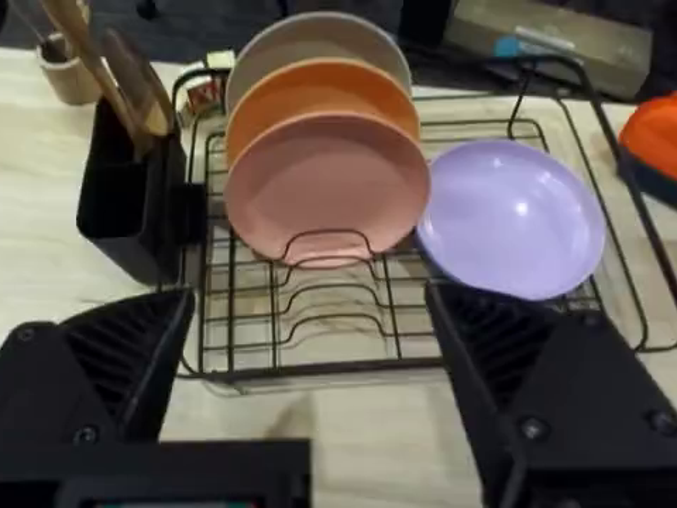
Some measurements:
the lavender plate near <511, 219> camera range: 51.7 centimeters
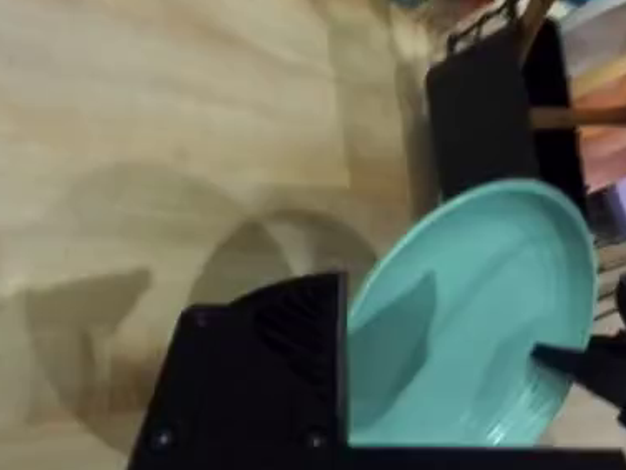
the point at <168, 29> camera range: 38.2 centimeters
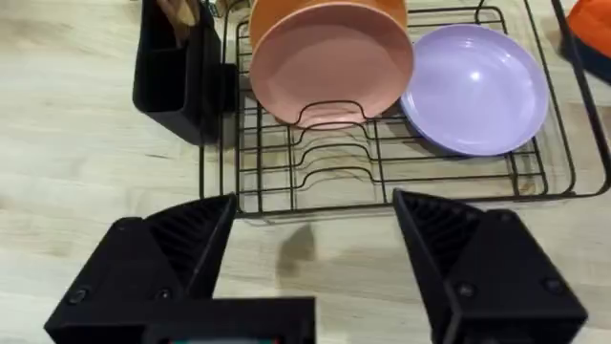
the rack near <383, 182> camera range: 43.0 centimeters
